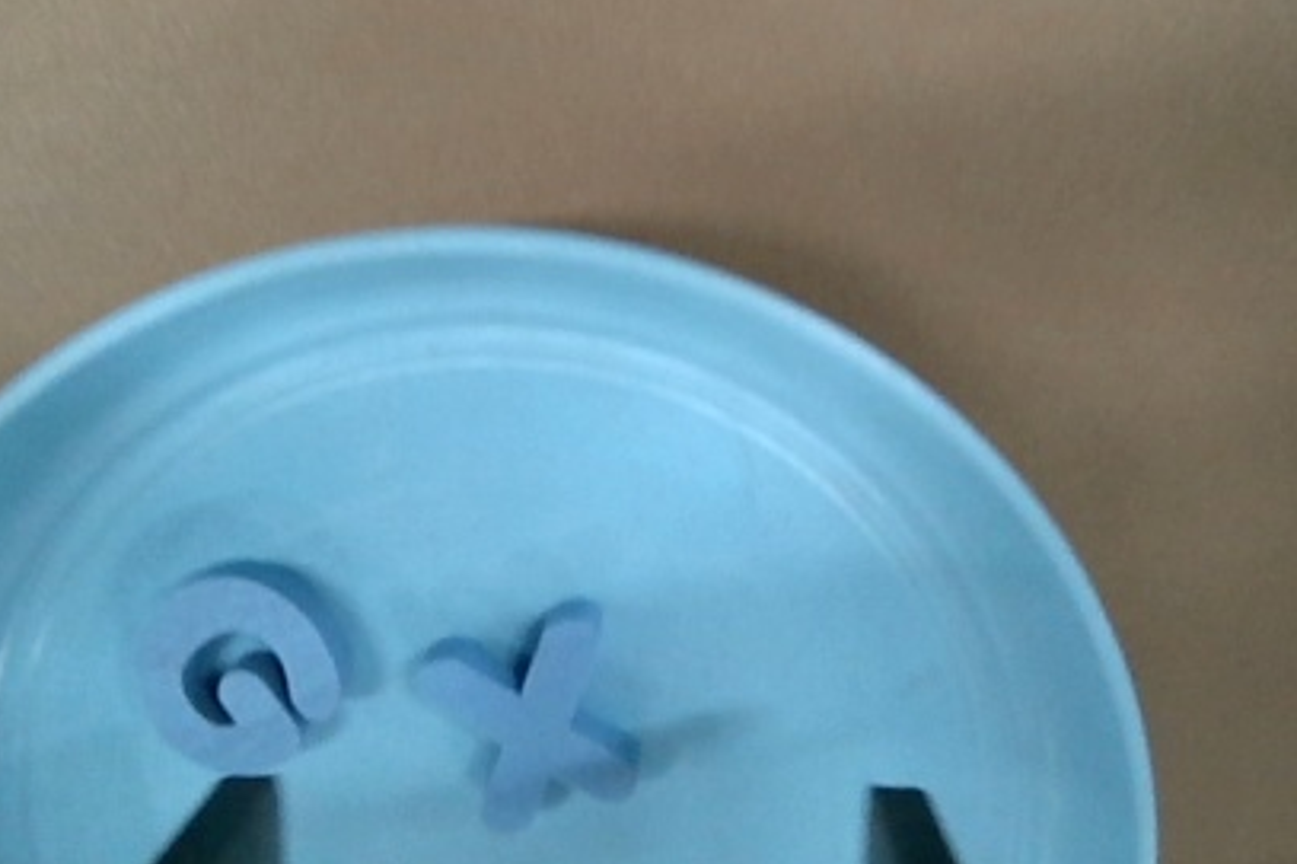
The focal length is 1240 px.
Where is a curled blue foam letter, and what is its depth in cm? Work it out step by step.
Pixel: (240, 671)
Endpoints: (192, 580), (279, 764)
Apparent size = √((279 − 192)² + (764 − 580)²) = 204 px
Physical size ≈ 3.1 cm
Depth = focal length × physical size / apparent size = 1240 × 3.1 / 204 = 18.8 cm
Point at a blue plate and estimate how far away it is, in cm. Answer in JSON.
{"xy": [454, 438], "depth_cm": 18.5}
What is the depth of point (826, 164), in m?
0.182
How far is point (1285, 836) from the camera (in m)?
0.206
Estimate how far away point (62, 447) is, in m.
0.172
